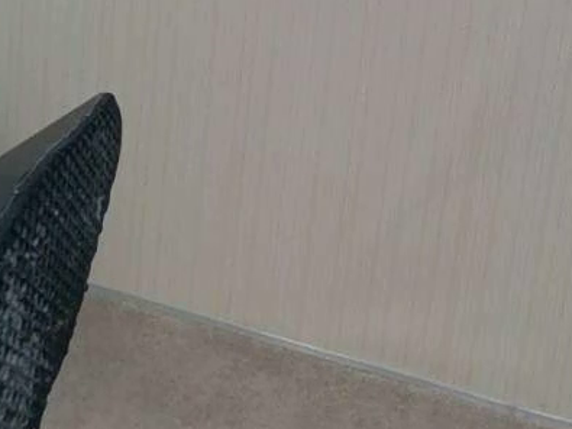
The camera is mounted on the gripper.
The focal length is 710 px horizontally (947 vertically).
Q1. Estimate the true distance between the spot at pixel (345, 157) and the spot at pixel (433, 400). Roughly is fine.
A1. About 329 mm.

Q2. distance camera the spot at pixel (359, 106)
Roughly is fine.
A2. About 1109 mm.

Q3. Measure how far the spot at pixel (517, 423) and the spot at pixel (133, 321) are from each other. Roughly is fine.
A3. About 644 mm.

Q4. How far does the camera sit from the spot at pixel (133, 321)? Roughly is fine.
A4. About 1237 mm.

